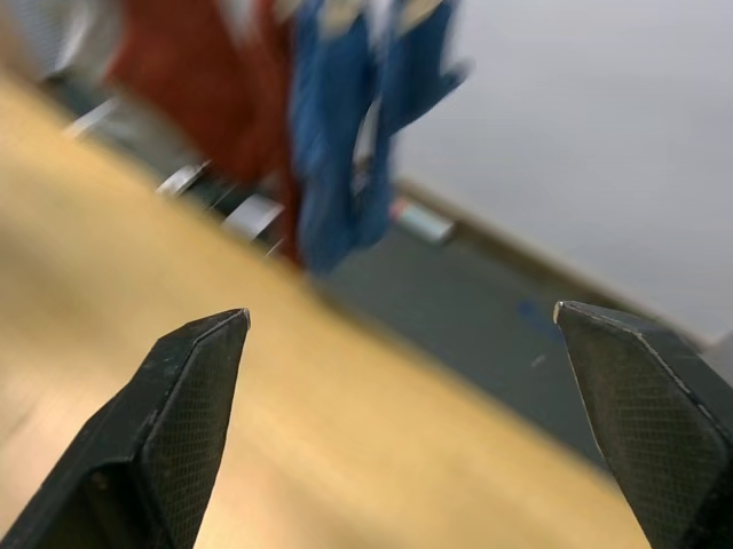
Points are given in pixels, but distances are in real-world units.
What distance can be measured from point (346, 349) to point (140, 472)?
27.8 centimetres

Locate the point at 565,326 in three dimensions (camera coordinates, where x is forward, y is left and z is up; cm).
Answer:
(10.2, -4.5, -1.3)

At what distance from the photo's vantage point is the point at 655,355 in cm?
6.9

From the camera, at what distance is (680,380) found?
6.4 centimetres

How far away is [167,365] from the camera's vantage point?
0.071 metres

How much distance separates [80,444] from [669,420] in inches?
3.25

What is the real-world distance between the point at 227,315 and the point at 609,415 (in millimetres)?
78

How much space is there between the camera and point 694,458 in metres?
0.061

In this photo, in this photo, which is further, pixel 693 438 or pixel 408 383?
pixel 408 383

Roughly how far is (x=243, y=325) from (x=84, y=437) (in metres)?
0.043

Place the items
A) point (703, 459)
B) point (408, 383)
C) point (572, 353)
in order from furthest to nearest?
point (408, 383)
point (572, 353)
point (703, 459)

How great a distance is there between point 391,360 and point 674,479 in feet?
0.879

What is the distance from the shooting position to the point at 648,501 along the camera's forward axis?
0.072 metres

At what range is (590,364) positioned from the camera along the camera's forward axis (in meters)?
0.090

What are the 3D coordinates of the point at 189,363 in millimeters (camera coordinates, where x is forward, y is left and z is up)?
(71, 28, -15)

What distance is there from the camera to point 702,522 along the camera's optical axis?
0.062m

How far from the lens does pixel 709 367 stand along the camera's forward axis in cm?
6.8

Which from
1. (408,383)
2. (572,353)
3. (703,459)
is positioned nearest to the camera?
(703,459)

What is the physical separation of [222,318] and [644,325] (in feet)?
0.262

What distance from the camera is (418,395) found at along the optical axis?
313 millimetres

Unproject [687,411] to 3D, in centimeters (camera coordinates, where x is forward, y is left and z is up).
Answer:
(6.1, -4.4, -1.9)

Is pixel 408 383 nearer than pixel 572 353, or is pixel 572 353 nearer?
pixel 572 353
